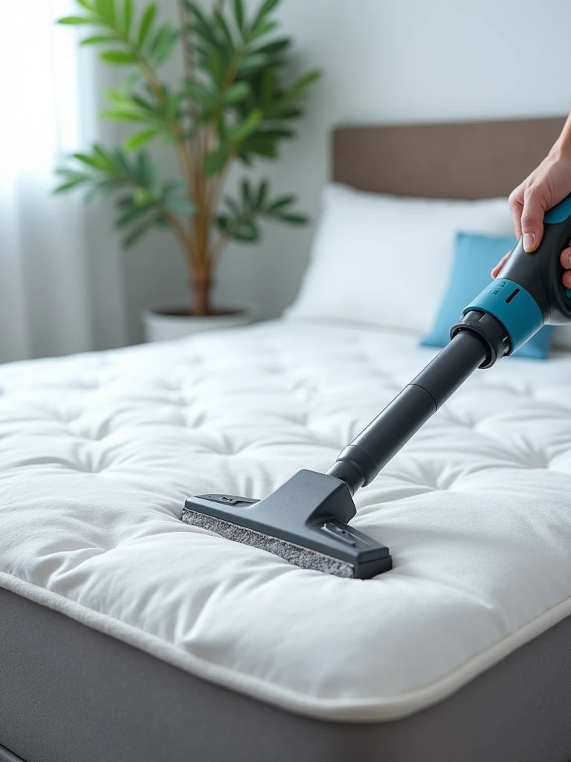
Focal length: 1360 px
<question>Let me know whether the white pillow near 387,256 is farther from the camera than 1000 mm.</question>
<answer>yes</answer>
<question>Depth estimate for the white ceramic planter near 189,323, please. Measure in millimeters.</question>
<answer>3668 mm</answer>
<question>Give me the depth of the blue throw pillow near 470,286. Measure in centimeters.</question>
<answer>298.4 cm</answer>
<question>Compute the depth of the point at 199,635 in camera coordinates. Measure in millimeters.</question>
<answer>1806 mm</answer>
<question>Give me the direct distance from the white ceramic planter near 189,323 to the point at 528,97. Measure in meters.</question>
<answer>1.062 m</answer>
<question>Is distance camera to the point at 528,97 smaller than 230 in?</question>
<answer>yes</answer>
